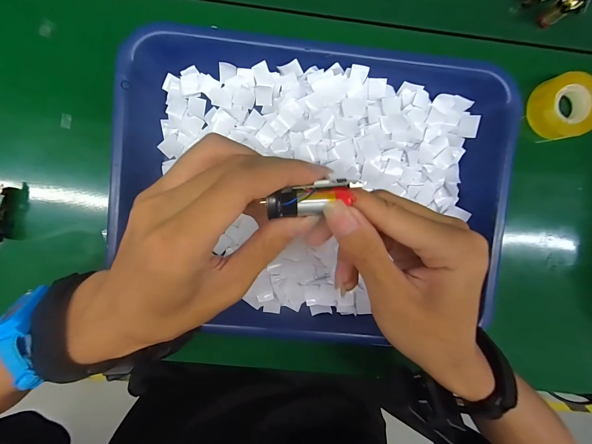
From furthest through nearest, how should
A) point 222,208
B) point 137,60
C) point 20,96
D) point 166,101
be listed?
point 20,96 > point 166,101 > point 137,60 > point 222,208

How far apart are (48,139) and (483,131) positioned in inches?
25.36

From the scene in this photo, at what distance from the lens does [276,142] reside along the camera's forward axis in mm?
249

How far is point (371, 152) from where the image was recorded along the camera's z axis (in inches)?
9.59

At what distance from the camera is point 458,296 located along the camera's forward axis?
142 mm

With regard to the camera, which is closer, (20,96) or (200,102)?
(200,102)

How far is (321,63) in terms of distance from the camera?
0.754 ft

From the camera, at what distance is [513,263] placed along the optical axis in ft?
1.00

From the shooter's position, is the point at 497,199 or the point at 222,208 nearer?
the point at 222,208

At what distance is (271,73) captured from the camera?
241mm

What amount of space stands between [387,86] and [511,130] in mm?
110

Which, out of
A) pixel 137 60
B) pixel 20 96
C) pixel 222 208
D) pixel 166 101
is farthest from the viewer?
pixel 20 96

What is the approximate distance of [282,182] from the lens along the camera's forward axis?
0.13 m

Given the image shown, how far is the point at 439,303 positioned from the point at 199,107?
0.798ft

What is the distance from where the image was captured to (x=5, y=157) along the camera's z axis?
436mm

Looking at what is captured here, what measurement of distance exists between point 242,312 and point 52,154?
1.620 ft

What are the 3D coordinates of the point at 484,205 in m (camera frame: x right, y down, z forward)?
(0.170, -0.016, 0.258)

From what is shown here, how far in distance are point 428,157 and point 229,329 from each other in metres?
0.24

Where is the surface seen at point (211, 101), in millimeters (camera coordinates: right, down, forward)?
(-78, -111, 255)

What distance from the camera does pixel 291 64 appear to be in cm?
23.3

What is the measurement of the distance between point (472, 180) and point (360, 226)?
184 millimetres

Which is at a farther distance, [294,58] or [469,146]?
[469,146]

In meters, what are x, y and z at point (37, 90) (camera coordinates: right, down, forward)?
(-0.417, -0.212, 0.442)
